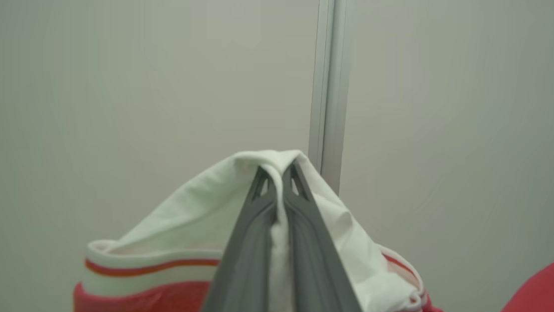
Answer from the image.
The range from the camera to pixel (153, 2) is 34 cm.
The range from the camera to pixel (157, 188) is 37 cm.
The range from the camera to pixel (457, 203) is 53 cm.
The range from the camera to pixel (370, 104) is 45 cm.
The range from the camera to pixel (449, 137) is 51 cm.
